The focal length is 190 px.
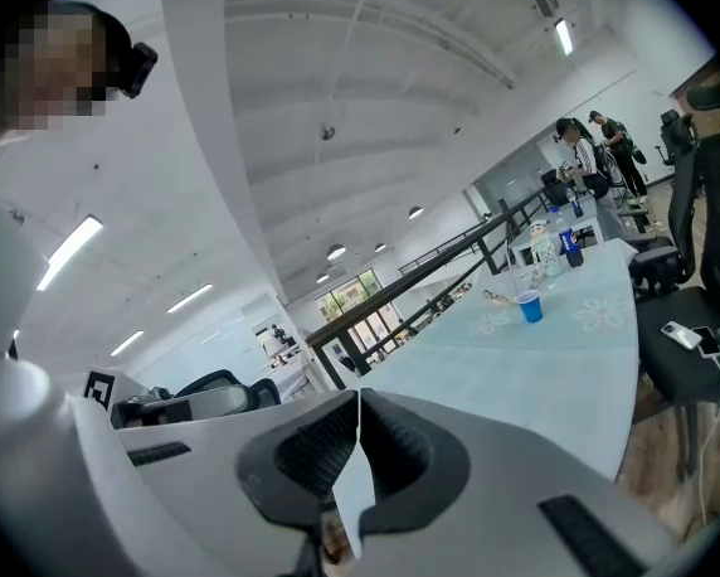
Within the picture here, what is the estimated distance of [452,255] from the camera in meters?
1.320

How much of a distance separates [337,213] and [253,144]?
10.324ft

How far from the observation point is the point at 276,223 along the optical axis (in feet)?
13.997

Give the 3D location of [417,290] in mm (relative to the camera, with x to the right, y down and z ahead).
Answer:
(2162, 67, 7017)

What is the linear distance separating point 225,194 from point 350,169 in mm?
3462

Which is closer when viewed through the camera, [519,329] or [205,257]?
[519,329]

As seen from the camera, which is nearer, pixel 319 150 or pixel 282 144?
pixel 282 144

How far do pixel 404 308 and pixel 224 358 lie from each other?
237.87 inches

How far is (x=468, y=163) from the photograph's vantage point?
436.4 centimetres

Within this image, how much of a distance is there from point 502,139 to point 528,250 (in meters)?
4.380

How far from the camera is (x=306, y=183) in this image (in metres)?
3.641

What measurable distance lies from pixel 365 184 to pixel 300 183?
1856 mm

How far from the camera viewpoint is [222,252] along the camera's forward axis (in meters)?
3.938

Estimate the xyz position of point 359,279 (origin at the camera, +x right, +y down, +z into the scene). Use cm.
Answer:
(-2.3, -36.5, 731.2)

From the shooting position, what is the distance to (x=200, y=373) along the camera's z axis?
412.4cm

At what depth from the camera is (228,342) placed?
4642 millimetres

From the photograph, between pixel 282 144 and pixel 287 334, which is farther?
pixel 287 334

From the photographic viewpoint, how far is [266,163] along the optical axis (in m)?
2.667

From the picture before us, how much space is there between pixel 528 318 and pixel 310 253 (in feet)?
20.228

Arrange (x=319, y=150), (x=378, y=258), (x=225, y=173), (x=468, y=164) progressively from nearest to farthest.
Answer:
(x=225, y=173)
(x=319, y=150)
(x=468, y=164)
(x=378, y=258)

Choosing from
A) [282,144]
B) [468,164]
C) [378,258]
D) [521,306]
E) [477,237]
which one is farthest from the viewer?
[378,258]

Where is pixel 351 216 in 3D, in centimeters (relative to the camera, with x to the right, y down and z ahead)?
(-24.9, -222.1, 563.4)

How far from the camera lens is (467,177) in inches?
181.66
